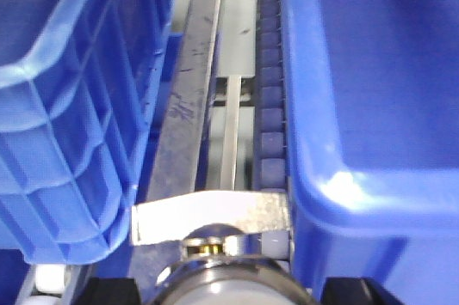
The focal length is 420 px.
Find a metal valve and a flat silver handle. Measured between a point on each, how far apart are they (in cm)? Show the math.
Metal valve: pixel (213, 244), depth ≈ 12.4 cm
Flat silver handle: pixel (208, 216), depth ≈ 13.7 cm
Difference across the image ≈ 0.8 cm
Depth difference = 13.7 - 12.4 = 1.3 cm
Straight-line distance = √(difference across the image² + depth difference²) = √(0.8² + 1.3²) = 1.5 cm
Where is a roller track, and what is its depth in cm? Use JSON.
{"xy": [269, 103], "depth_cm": 45.1}
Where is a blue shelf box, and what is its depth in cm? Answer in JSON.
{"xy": [403, 129], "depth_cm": 39.0}
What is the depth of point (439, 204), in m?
0.159
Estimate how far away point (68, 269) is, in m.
0.357
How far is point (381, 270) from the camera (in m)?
0.216
